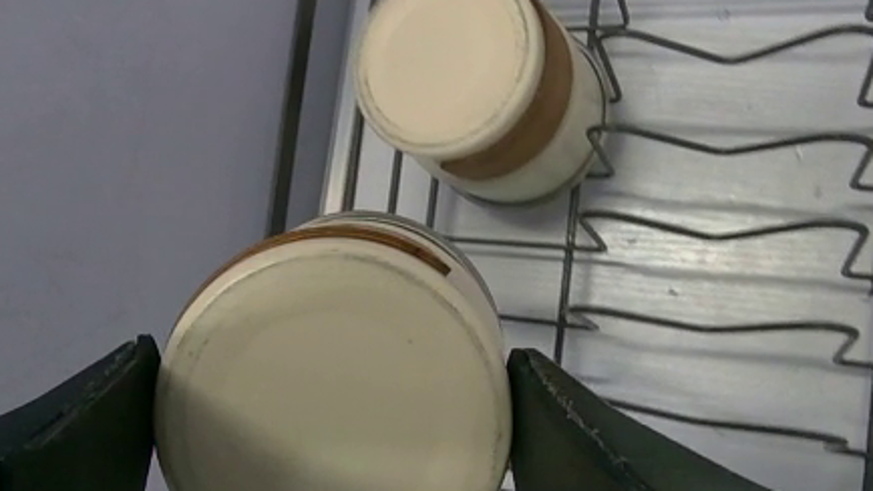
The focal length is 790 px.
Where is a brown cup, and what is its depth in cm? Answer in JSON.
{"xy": [334, 425], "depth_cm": 13.0}
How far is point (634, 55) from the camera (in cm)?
33.3
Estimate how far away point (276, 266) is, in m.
0.126
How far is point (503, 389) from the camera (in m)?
0.128
